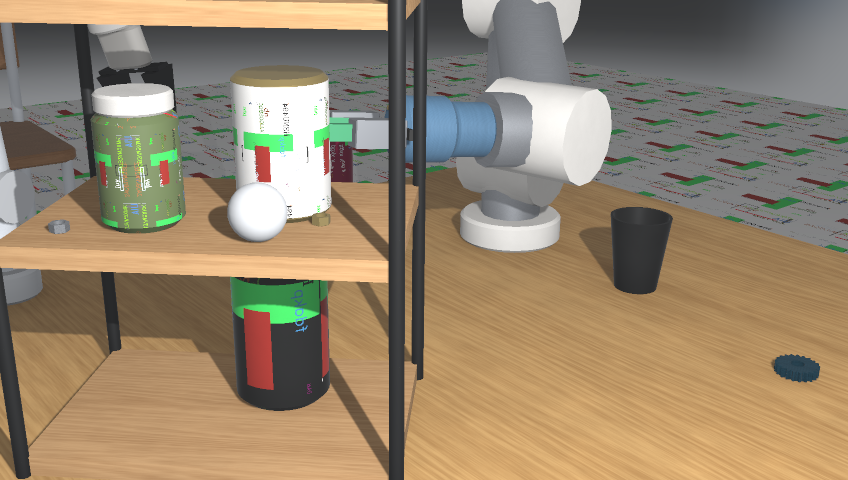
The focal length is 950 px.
From where the camera stands, is the gear near <797, 368> or the ball near <257, 212> closer?
the ball
Please tell me the depth of the jar near <280, 341> as seen from the camera. (Unit: centimetres)
77.3 cm
Can you estimate how far the nut near <59, 226> is from the gear near <797, 368>? (Unit: centimetres)
66.5 cm
Tell me the distance between the camera and the nut near <59, 226>. (Unit: centimetres)
69.7 cm
